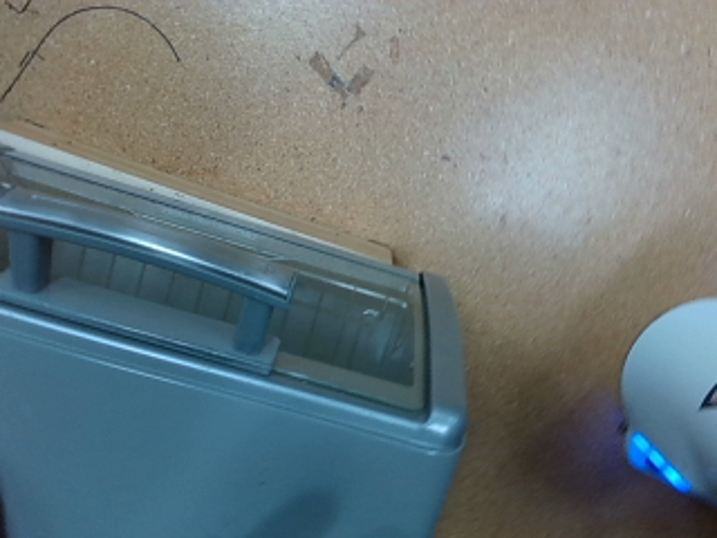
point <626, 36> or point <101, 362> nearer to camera Point <101, 362>.
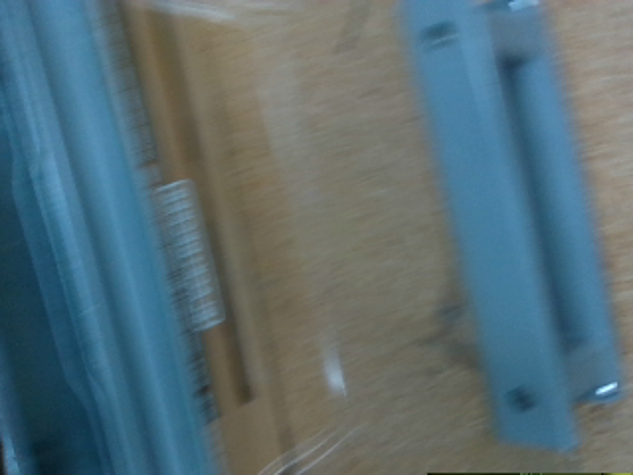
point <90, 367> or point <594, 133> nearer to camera Point <594, 133>.
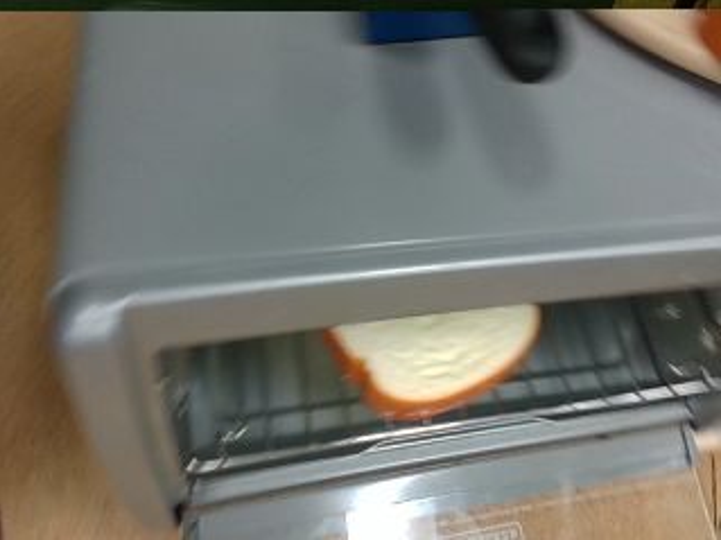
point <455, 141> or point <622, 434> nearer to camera Point <455, 141>.
